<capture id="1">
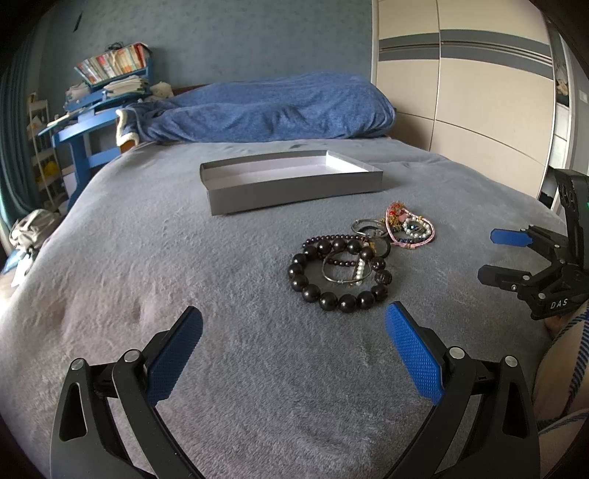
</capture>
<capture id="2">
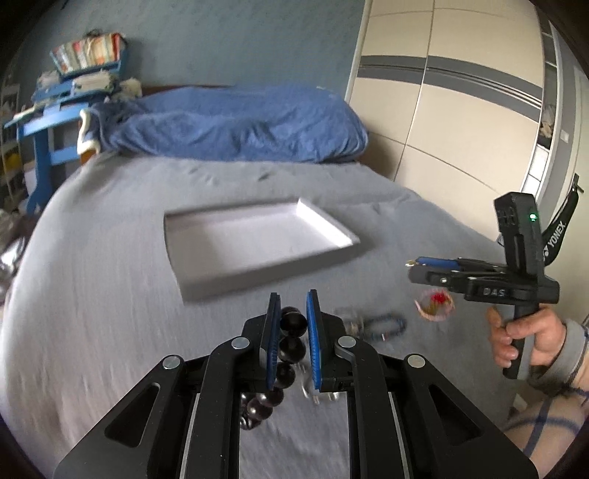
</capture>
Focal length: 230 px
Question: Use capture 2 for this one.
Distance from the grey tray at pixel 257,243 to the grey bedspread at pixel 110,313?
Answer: Around 25.8 centimeters

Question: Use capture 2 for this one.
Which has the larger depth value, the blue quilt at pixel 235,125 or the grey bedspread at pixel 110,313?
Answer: The blue quilt

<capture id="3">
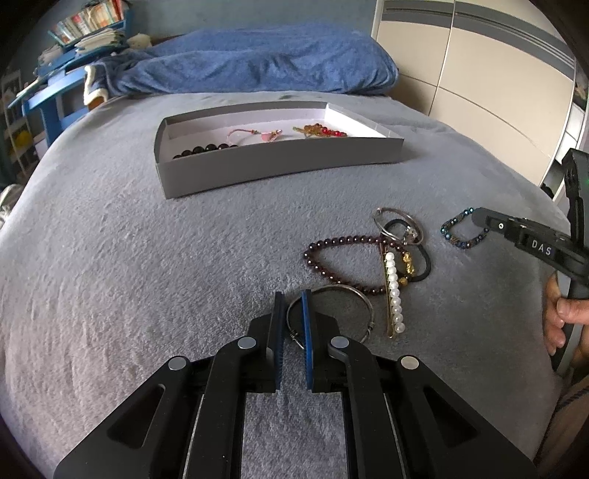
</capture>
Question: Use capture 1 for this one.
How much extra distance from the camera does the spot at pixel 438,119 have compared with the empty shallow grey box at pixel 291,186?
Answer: Around 88.9 centimeters

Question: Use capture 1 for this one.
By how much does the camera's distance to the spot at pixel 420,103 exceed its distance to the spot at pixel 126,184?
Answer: Around 87.4 centimeters

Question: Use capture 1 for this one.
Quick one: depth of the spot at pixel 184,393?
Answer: Around 10.2 centimeters

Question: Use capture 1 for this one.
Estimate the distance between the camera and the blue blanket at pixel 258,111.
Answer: Around 90.4 centimeters

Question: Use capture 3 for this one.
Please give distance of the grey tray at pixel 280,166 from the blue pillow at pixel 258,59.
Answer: Around 82.4 centimeters

